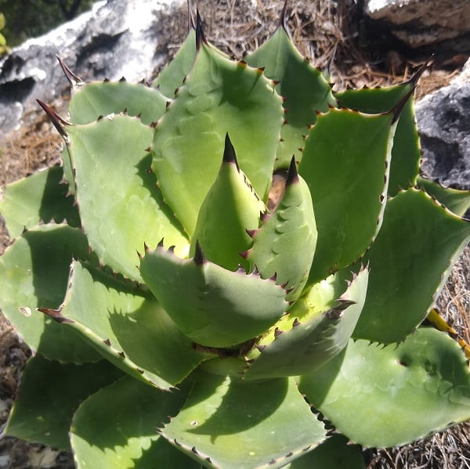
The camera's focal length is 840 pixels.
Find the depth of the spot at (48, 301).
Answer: 61.4 cm
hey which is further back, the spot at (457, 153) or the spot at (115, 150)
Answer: the spot at (457, 153)
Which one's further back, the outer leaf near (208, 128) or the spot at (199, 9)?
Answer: the spot at (199, 9)
